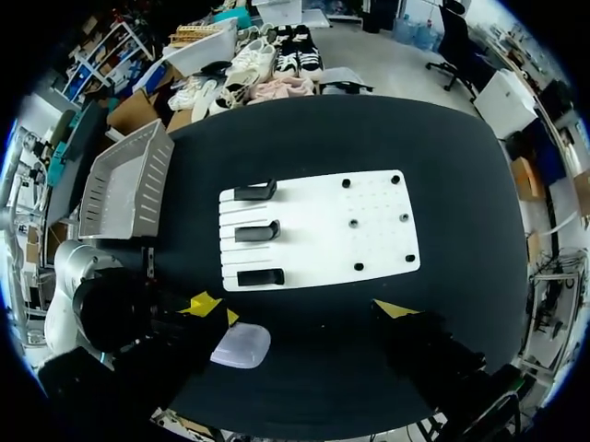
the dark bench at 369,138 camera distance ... 295 mm
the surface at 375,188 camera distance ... 274 mm
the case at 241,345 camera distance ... 116 mm
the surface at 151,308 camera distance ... 139 mm
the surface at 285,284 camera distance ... 268 mm
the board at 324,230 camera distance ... 273 mm
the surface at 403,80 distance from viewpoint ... 1185 mm
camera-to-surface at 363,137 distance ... 297 mm
